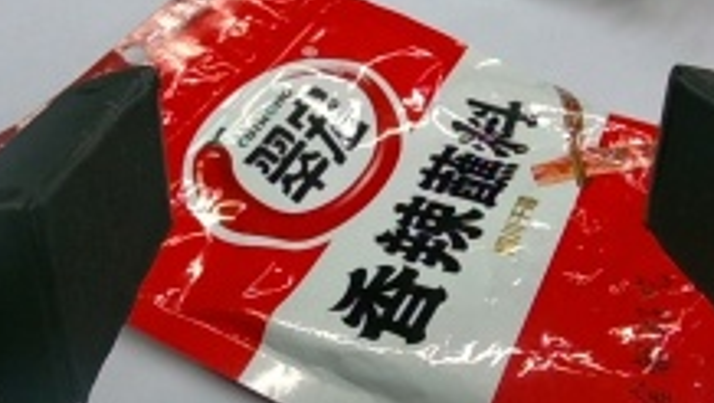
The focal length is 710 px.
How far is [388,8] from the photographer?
0.275m

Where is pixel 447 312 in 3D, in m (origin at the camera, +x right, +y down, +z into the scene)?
(0.023, 0.028, 0.183)

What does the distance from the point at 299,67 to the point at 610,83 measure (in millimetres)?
118

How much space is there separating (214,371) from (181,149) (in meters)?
0.074

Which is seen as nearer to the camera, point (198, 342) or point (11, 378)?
point (11, 378)

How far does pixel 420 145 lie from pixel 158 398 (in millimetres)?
111

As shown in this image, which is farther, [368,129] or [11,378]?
[368,129]

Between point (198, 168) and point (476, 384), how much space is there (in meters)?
0.106

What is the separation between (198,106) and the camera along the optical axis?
236 millimetres

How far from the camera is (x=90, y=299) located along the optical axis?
84 millimetres

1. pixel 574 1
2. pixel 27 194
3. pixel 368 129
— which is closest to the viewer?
pixel 27 194

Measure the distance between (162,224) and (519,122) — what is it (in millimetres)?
163

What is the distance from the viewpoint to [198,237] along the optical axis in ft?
0.667

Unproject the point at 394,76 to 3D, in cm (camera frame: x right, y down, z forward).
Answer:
(1.4, -4.5, 25.3)

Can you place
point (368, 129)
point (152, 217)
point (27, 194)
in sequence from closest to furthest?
point (27, 194), point (152, 217), point (368, 129)

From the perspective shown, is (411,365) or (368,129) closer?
(411,365)

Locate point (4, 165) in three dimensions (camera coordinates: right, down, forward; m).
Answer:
(-0.039, -0.004, 0.080)

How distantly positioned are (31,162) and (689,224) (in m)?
0.087

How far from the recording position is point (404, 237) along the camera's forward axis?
0.668 ft

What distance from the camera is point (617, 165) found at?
0.738 feet

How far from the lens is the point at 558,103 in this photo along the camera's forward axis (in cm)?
24.6

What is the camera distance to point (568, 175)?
0.729 feet

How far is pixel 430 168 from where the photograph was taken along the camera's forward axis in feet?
0.742
